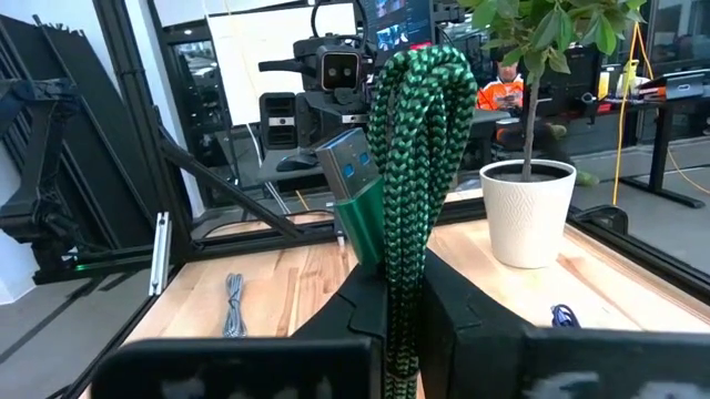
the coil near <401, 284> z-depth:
3.3 inches
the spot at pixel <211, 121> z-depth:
133.3 inches
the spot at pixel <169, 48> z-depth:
125.6 inches
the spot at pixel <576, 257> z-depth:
20.9 inches
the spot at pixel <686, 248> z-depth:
77.3 inches
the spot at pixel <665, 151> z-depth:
104.4 inches
